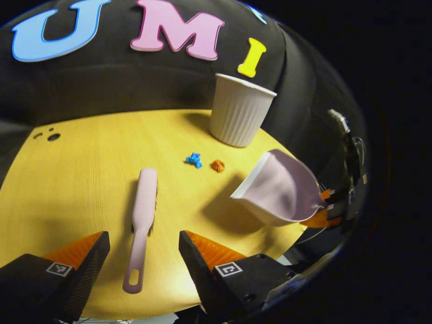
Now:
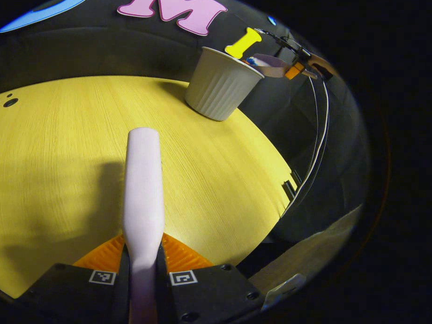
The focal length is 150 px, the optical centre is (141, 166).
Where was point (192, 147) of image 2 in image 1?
[216, 175]
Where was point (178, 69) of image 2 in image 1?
[200, 98]
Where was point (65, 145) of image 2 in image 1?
[107, 178]
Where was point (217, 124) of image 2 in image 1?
[241, 151]
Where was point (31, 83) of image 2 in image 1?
[68, 118]
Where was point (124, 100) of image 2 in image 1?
[155, 135]
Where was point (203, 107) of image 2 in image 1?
[225, 135]
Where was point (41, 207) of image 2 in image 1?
[88, 226]
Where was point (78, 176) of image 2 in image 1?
[119, 203]
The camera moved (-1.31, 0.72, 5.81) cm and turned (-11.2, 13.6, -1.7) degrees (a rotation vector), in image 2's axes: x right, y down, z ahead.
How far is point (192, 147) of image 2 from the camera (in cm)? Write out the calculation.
Match in image 1: (216, 175)
Lens distortion: too large to triangulate
Depth by eye ≈ 32.7 cm
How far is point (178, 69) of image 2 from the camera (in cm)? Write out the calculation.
Match in image 1: (200, 98)
Lens distortion: too large to triangulate
Depth by eye ≈ 49.7 cm
